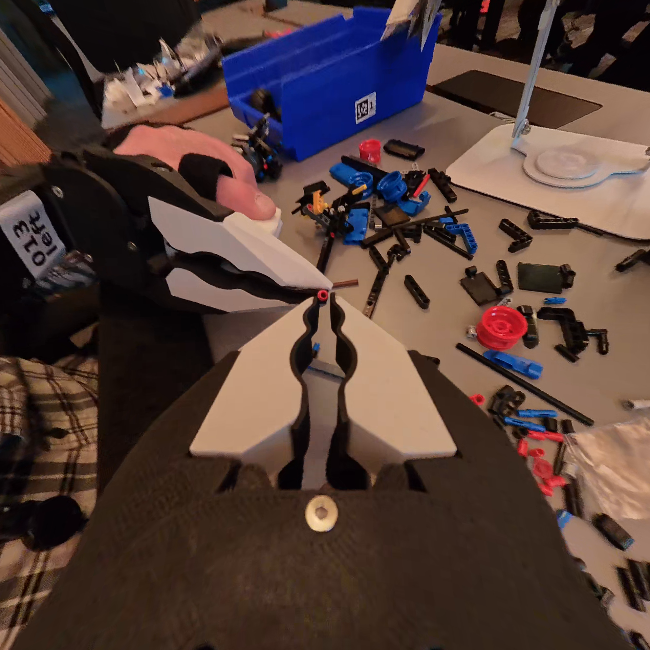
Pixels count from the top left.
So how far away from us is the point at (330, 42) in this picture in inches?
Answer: Approx. 20.1 in.
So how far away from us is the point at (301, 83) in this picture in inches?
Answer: Approx. 13.8 in.
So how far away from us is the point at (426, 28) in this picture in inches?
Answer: Approx. 13.8 in.
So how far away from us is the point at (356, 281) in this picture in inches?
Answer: Approx. 10.9 in.
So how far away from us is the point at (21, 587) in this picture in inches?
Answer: Approx. 6.5 in.
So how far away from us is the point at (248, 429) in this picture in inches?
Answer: Approx. 2.7 in.
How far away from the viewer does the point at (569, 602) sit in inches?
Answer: Approx. 1.7 in.
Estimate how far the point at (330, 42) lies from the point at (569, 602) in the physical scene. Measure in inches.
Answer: Approx. 29.2 in.
